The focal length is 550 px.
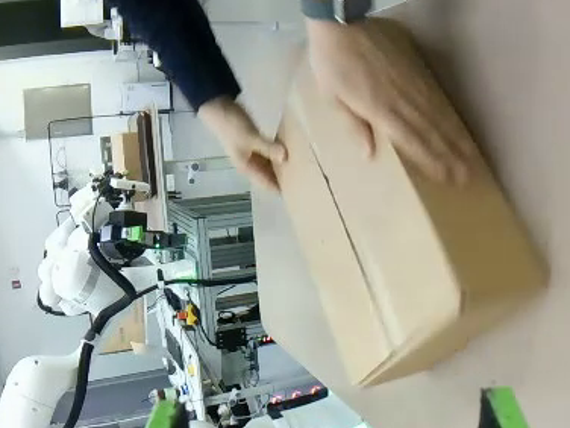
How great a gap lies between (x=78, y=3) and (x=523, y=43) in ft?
15.84

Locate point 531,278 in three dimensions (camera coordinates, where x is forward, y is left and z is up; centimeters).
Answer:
(44.9, -21.8, -5.5)

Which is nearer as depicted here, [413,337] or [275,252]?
[413,337]

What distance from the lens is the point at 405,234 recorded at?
1.556ft

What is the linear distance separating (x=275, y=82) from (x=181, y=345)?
1.93 meters

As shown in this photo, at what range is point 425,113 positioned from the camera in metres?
0.48

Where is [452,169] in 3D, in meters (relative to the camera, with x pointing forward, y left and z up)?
(0.468, -0.147, 0.041)

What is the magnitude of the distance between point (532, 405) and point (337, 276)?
25.8cm

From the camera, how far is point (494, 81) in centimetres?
48.2

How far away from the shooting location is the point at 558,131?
418mm

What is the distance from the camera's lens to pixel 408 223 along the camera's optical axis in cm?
46.9

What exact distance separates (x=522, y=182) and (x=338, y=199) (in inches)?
7.82

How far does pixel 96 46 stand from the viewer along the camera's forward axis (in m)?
5.68

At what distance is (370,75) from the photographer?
0.47 metres

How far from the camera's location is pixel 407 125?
0.47 meters

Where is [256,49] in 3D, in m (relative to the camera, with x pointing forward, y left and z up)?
(3.350, 0.181, 1.036)

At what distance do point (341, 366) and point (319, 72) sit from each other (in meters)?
0.53

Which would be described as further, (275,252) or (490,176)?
(275,252)

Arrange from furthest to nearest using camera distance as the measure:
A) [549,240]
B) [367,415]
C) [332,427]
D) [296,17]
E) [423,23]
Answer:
[296,17], [332,427], [367,415], [423,23], [549,240]

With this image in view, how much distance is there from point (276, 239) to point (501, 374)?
0.61 metres

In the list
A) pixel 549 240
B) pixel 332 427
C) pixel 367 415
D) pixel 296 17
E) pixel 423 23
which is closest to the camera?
pixel 549 240

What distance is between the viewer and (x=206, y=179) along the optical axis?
3.77 metres
